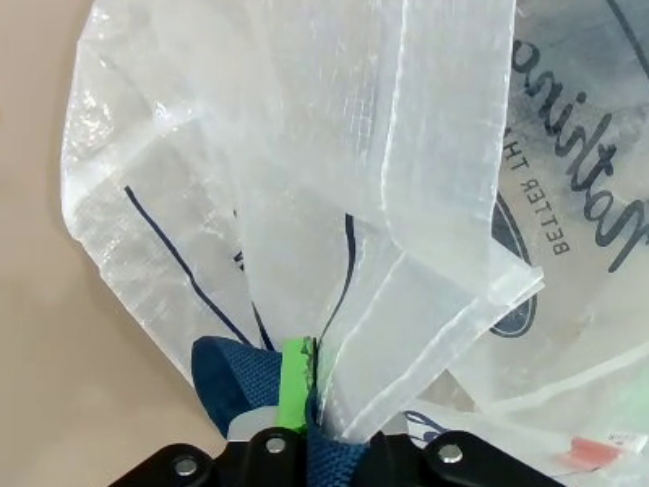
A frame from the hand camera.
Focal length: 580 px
Does pixel (59, 392) appear deeper in the image than pixel (383, 323)? True or false? True.
I want to know how far pixel (86, 375) is from pixel (65, 405). (Unit: cm) 2.1 centimetres.
Roughly how much farther back than pixel (373, 447) is pixel (86, 375)? (Unit: cm) 19.1 centimetres.
how far away is pixel (52, 445) from the camera in this shot
(Unit: cm) 29.1 centimetres.
How far does the camera sit from pixel (143, 315)? (Unit: cm) 29.6 centimetres.
